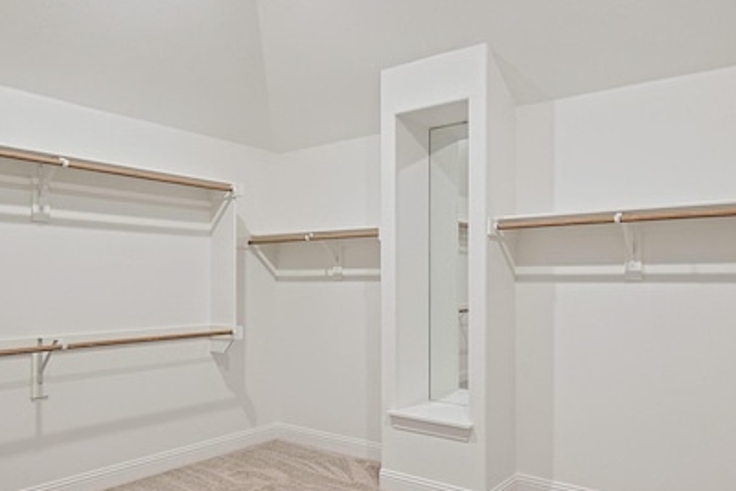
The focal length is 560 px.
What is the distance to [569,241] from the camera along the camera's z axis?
2.88 metres

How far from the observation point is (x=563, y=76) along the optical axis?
286cm

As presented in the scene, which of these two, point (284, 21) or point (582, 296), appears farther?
point (284, 21)

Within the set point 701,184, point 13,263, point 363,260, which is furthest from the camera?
point 363,260

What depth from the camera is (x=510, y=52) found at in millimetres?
2888

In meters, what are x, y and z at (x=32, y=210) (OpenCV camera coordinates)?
(-1.71, -0.16, 3.15)

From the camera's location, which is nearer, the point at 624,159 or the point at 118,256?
the point at 624,159

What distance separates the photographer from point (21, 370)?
3054 millimetres

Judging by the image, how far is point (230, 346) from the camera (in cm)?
401

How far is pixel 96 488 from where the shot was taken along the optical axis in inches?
128

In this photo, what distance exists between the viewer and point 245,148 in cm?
424

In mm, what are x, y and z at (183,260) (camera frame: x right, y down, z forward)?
(-1176, 111, 3808)

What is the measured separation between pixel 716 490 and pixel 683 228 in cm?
122

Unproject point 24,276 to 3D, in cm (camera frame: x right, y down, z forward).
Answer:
(-175, 18, 312)

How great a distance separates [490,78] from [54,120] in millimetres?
2337

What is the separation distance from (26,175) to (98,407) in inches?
51.5

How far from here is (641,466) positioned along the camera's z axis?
8.43ft

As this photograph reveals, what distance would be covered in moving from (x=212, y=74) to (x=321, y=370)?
6.68 feet

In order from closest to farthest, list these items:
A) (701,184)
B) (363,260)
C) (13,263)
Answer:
1. (701,184)
2. (13,263)
3. (363,260)

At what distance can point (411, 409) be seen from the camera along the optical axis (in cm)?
317

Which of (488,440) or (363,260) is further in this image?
(363,260)

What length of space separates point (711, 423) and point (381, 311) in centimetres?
187

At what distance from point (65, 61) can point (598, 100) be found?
274 centimetres
